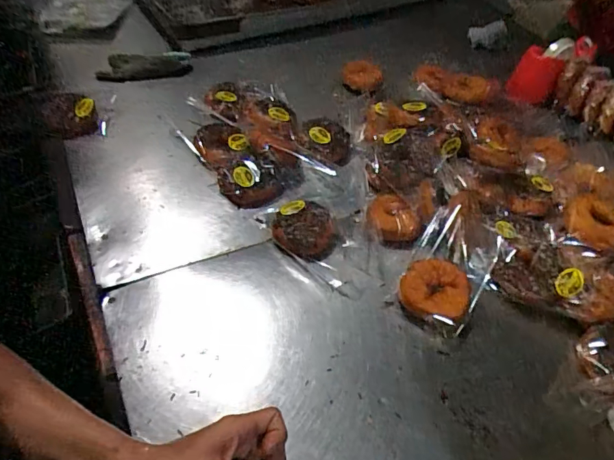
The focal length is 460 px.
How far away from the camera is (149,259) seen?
0.687 m

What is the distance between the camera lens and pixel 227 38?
3.845 feet

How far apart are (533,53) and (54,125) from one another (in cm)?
97.1

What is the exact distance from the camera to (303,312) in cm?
64.3

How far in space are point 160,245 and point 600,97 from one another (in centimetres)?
92.5

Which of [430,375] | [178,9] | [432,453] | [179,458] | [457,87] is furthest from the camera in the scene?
[178,9]

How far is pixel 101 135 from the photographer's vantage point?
0.863 metres

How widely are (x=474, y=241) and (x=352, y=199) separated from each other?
0.226 m

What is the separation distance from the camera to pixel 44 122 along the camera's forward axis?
856mm

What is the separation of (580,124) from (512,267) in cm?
52.6

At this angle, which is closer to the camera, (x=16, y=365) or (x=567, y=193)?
(x=16, y=365)

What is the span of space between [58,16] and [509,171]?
1.088 m

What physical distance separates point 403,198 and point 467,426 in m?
0.355

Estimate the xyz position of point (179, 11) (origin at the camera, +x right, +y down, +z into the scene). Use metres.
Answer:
(-0.340, -0.582, 1.226)

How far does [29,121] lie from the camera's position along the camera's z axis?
2.792ft

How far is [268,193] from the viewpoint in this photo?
781 mm

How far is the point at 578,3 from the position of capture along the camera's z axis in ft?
3.553

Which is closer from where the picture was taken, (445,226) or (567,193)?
(445,226)

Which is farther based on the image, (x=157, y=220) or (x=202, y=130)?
(x=202, y=130)

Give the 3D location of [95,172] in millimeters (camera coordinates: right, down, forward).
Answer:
(-369, -100, 804)

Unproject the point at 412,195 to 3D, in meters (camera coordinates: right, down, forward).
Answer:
(0.173, -0.057, 0.758)

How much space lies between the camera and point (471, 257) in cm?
69.4

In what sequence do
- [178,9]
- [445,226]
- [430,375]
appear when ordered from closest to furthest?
[430,375]
[445,226]
[178,9]
